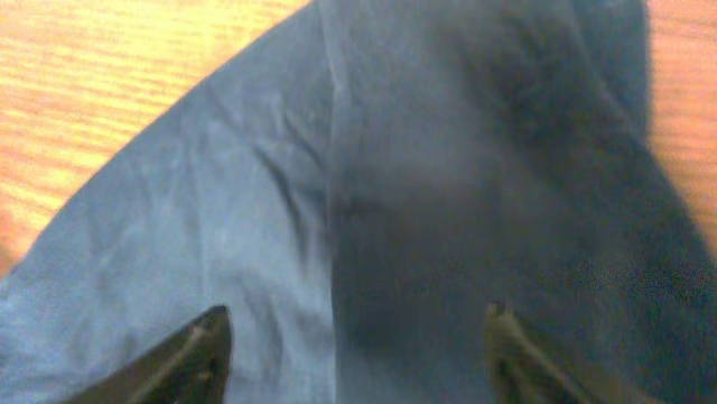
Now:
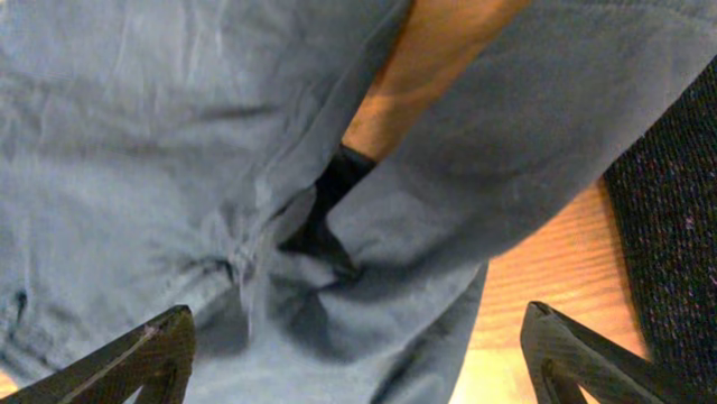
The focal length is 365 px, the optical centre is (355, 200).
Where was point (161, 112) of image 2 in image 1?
[306, 257]
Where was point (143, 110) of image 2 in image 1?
[282, 244]
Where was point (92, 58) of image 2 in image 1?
[239, 149]
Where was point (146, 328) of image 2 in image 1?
on the gripper
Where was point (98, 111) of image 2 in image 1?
[217, 219]
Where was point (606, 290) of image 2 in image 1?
out of view
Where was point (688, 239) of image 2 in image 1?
out of view
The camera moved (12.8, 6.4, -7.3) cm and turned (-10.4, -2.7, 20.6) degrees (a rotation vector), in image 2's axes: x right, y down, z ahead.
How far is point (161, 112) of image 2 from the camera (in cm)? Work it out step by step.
Same point in image 1: (306, 257)
Lens distortion: small
With the camera's turn undone = (306, 257) rotated by (10.4, 2.7, -20.6) degrees = (335, 202)
Disparity in x = 335 − 161 = 174 px
Pixels from centre = 335 − 355 = -20 px
Depth = (focal length × move right − pixels from centre × move ahead) ÷ disparity = (365 × 12.8 − (-20) × (-7.3)) ÷ 174 = (4672 − 146) ÷ 174 = 4526 ÷ 174 = 26.0 cm
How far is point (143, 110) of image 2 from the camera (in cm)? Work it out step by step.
Same point in image 1: (282, 244)
Lens distortion: small
With the camera's turn undone = (282, 244) rotated by (10.4, 2.7, -20.6) degrees = (308, 198)
Disparity in x = 308 − 143 = 165 px
Pixels from centre = 308 − 355 = -47 px
Depth = (focal length × move right − pixels from centre × move ahead) ÷ disparity = (365 × 12.8 − (-47) × (-7.3)) ÷ 165 = (4672 − 343.1) ÷ 165 = 4328.9 ÷ 165 = 26.2 cm
